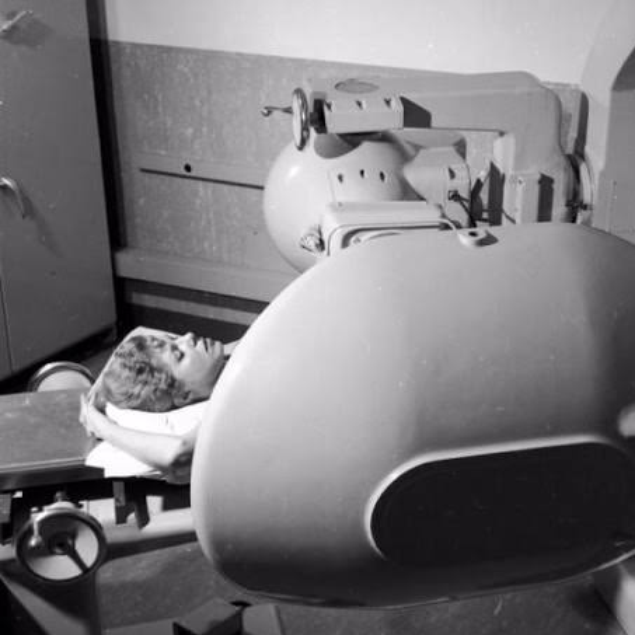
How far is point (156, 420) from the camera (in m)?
1.852
